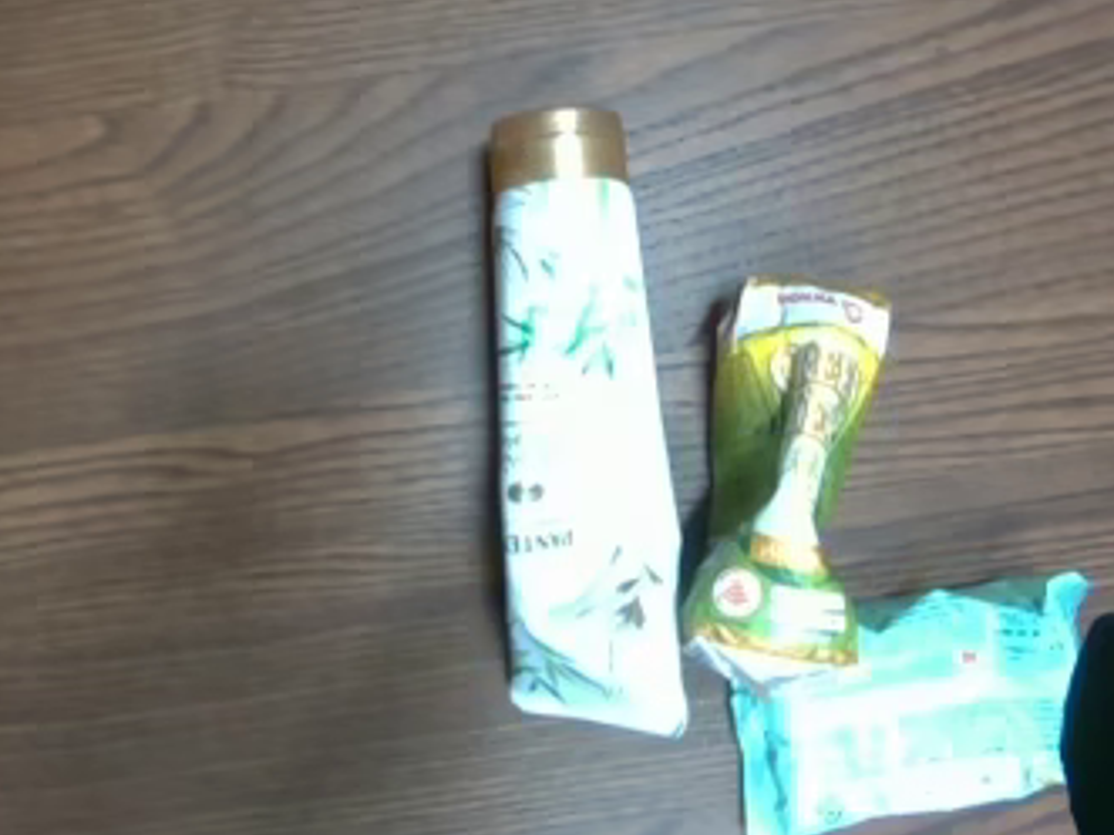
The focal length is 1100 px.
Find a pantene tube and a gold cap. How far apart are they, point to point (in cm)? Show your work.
Pantene tube: pixel (583, 459), depth ≈ 36.1 cm
Gold cap: pixel (553, 146), depth ≈ 37.6 cm
Difference across the image ≈ 10.5 cm
Depth difference = 37.6 - 36.1 = 1.5 cm
Total distance = √(difference across the image² + depth difference²) = √(10.5² + 1.5²) = 10.6 cm
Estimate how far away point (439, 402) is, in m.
0.407
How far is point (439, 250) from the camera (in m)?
0.414
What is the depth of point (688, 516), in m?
0.403
